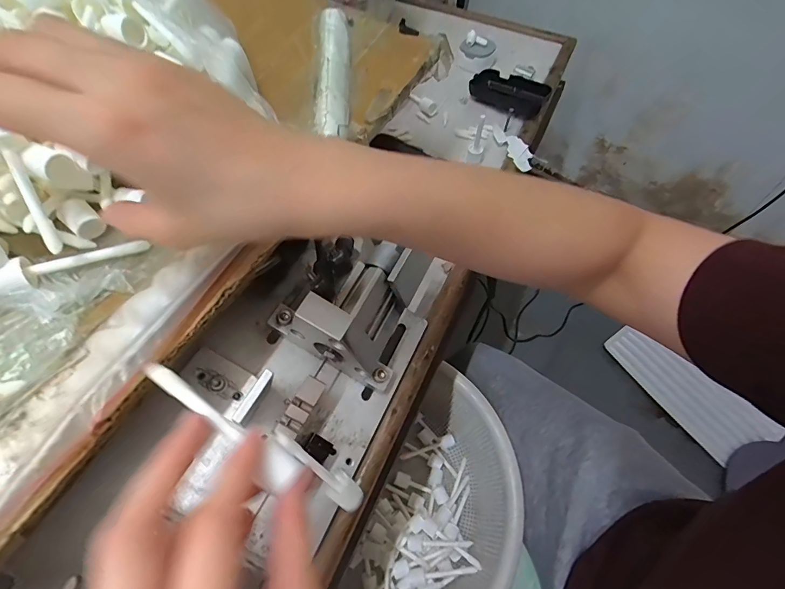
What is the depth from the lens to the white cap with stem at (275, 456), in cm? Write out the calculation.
Edge pixels: (150, 363), (291, 486)
Real size across the view ≈ 8.4 cm
Apparent size = √((291 - 150)² + (486 - 363)²) = 187 px
Focal length ≈ 390 px
Depth = focal length × real size / apparent size = 390 × 8.4 / 187 = 17.5 cm
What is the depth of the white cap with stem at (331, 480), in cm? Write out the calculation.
Edge pixels: (273, 430), (360, 505)
Real size across the view ≈ 7.9 cm
Apparent size = √((360 - 273)² + (505 - 430)²) = 115 px
Depth = focal length × real size / apparent size = 390 × 7.9 / 115 = 26.8 cm
